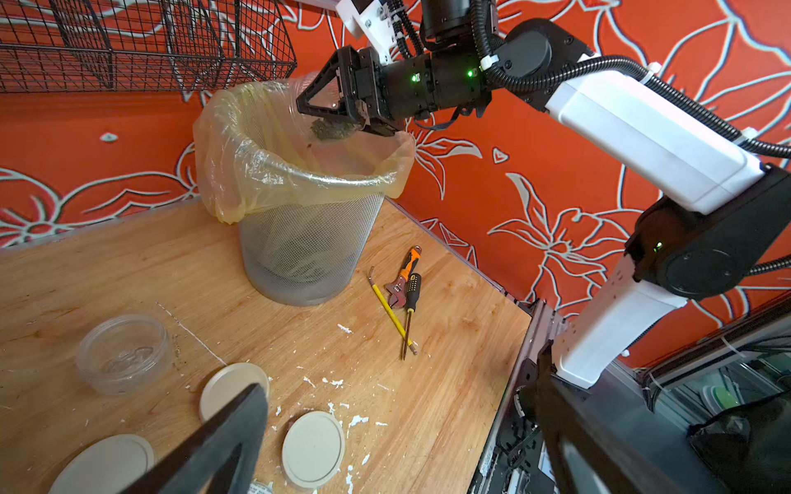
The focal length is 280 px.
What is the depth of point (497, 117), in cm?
67.1
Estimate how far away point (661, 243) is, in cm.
30.4
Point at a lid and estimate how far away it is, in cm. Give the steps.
Location: (314, 445)
Endpoints: (284, 440), (341, 460)
Apparent size = √((341 − 284)² + (460 − 440)²) = 60 px
Physical size ≈ 8.0 cm
Depth = focal length × physical size ÷ apparent size = 280 × 8.0 ÷ 60 = 37.3 cm
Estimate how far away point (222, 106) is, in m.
0.346
